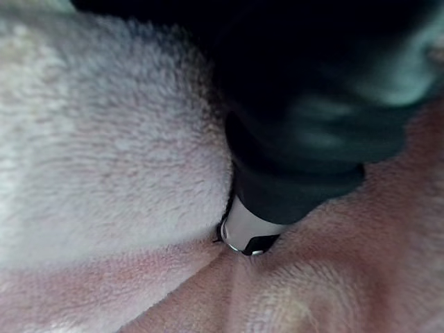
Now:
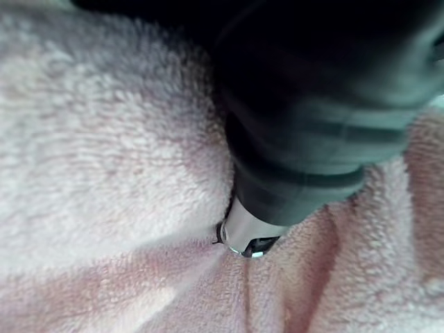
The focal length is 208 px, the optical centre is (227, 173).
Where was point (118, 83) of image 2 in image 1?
moved
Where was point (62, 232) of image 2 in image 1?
moved
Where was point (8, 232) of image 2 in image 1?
moved
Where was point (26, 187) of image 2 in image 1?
moved
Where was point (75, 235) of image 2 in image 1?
moved
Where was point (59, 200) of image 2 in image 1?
moved
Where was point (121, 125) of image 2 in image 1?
moved
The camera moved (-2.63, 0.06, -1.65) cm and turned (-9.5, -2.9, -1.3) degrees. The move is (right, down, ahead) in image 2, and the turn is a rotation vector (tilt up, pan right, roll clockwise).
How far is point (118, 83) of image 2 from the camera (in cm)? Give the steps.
Same point in image 1: it moved, so can't triangulate
Depth by eye ~ 6.2 cm
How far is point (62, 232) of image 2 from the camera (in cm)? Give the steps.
Same point in image 1: it moved, so can't triangulate
Depth by eye ~ 7.2 cm
